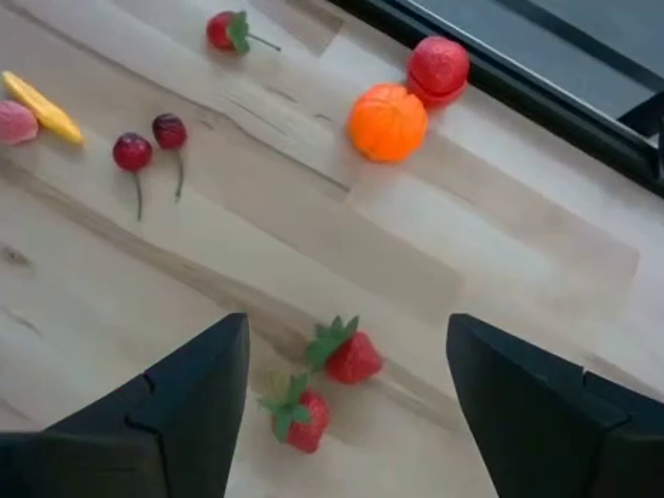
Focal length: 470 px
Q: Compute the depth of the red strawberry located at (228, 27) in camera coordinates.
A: 31.3 cm
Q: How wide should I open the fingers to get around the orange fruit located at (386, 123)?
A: 4.9 cm
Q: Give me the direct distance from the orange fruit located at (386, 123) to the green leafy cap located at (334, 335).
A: 13.8 cm
